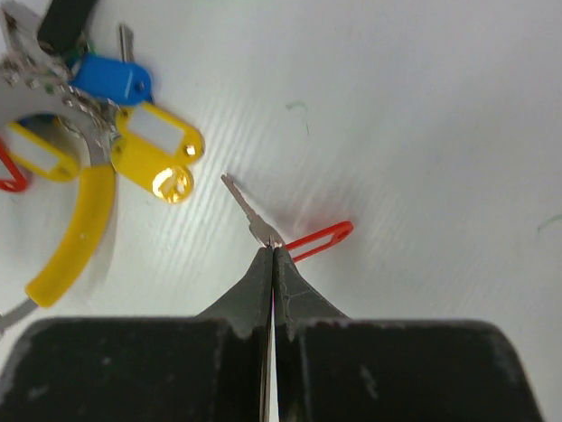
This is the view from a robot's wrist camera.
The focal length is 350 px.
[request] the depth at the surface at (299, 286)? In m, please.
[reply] It's 0.098 meters away.
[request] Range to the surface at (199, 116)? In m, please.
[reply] About 0.182 meters.
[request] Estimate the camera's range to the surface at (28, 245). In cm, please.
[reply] Around 20.9 centimeters.
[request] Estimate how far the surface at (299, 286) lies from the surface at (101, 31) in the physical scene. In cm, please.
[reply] approx 17.2 centimeters
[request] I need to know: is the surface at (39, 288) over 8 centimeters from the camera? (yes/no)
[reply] Yes.
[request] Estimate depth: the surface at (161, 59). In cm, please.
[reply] Roughly 18.0 centimeters from the viewpoint.
